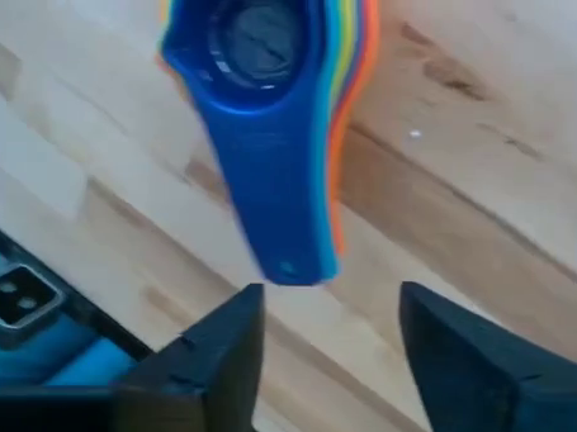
Input: if the hand moves 3.8in straight ahead, does it still fall short of the blue handle located at (x=280, y=241)
[a] Yes
[b] No
Output: b
Input: does the tool need to go right to center on the blue handle located at (x=280, y=241)
[a] Yes
[b] No
Output: b
